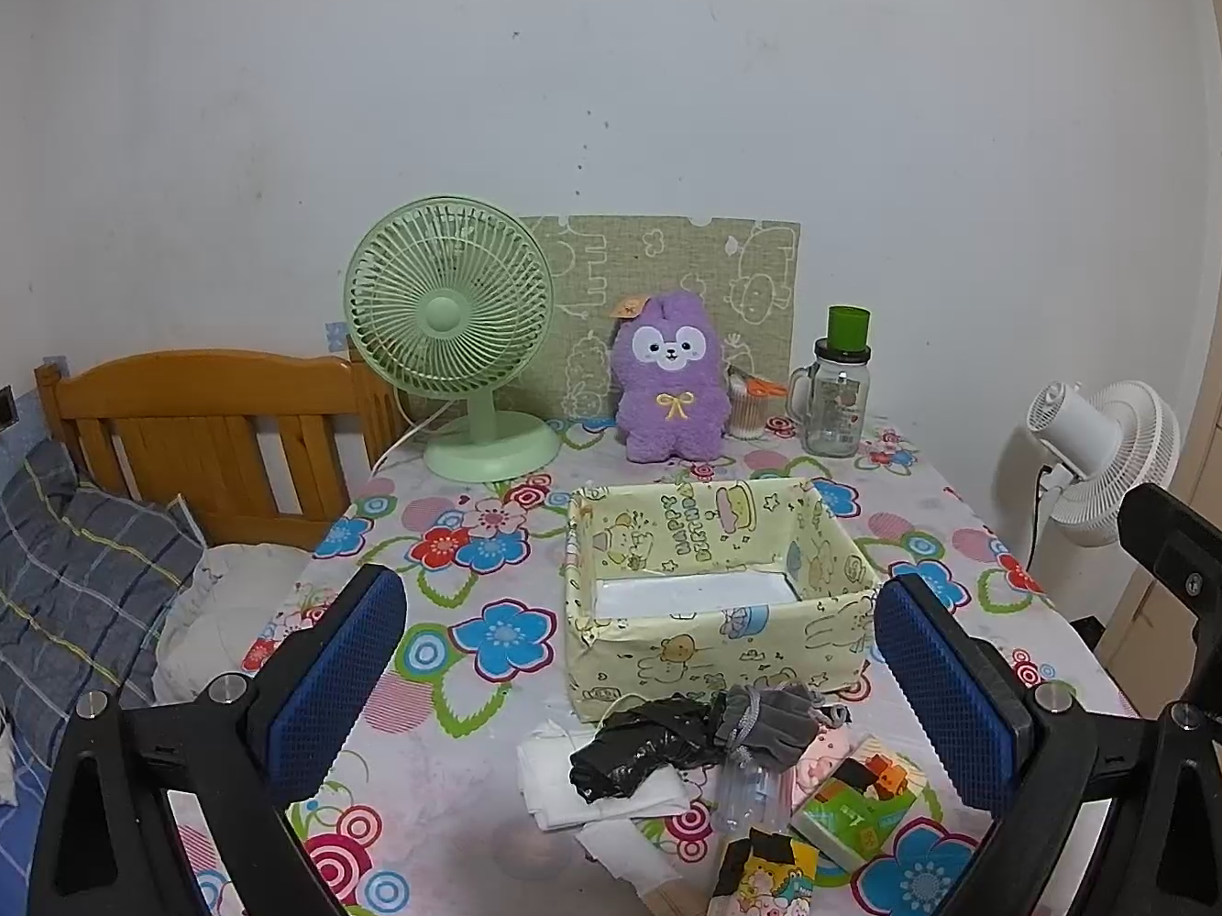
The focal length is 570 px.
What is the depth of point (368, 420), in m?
0.762
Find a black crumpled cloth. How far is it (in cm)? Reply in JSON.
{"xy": [642, 754], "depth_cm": 26.2}
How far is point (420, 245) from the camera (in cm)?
49.7
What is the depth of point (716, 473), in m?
0.664
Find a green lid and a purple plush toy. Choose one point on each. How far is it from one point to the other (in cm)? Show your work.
Green lid: pixel (849, 328), depth ≈ 64.0 cm
Purple plush toy: pixel (669, 378), depth ≈ 67.7 cm
Offset in the image plane ≈ 22.3 cm
Depth offset = 67.7 - 64.0 = 3.7 cm
Distance = √(offset in the image plane² + depth offset²) = √(22.3² + 3.7²) = 22.6 cm
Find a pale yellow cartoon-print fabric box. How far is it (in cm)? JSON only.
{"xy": [715, 584], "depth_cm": 46.0}
